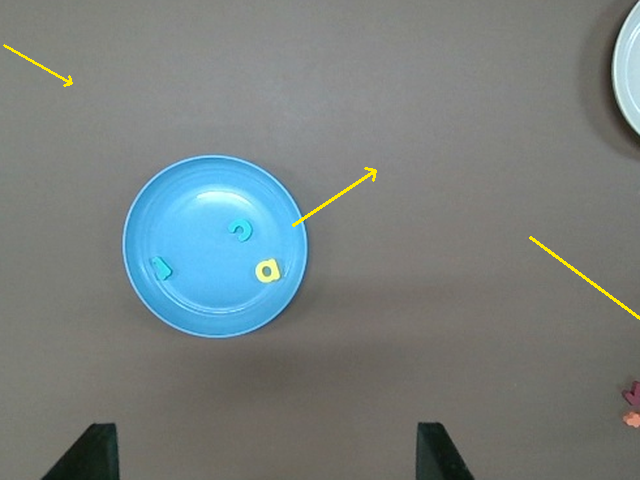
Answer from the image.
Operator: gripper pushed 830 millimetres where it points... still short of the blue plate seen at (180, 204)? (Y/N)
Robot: N
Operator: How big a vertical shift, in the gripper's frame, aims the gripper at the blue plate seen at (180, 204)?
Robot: Up: 69 millimetres
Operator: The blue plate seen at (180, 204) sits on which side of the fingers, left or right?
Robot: Left
